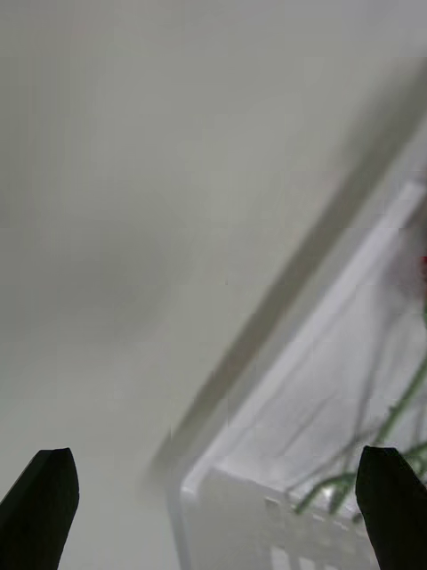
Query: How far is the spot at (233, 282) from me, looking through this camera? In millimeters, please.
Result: 233
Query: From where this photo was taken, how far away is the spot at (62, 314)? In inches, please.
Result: 9.3
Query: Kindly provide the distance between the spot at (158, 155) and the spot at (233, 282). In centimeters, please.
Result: 9.2
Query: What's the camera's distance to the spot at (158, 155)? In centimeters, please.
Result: 20.0
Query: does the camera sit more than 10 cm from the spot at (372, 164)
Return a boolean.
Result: true
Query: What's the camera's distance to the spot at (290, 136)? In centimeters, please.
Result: 20.0
